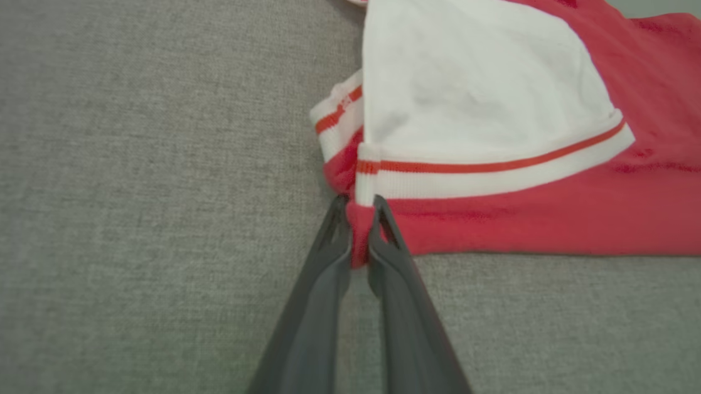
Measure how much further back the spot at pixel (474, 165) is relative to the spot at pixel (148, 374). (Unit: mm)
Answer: 47 millimeters
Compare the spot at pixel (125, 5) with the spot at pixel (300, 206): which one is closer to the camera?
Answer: The spot at pixel (300, 206)
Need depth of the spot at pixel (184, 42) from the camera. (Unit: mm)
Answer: 124 millimeters
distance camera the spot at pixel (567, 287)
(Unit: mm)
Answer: 116 millimeters
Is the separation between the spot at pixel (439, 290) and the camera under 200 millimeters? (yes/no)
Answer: Yes
